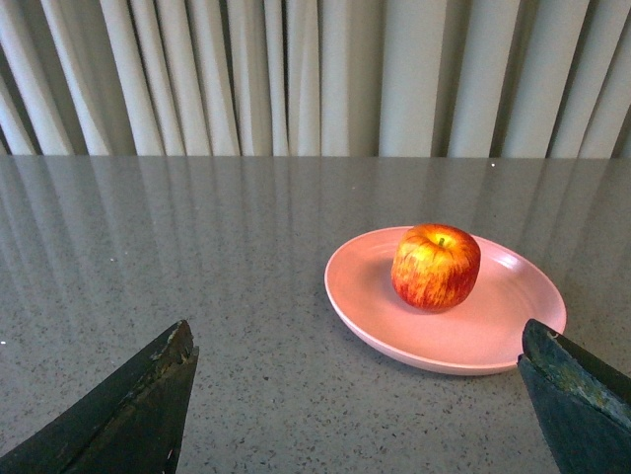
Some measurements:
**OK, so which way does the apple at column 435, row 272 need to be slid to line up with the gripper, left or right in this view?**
Left.

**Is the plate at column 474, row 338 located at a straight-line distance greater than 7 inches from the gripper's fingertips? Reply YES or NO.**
YES.

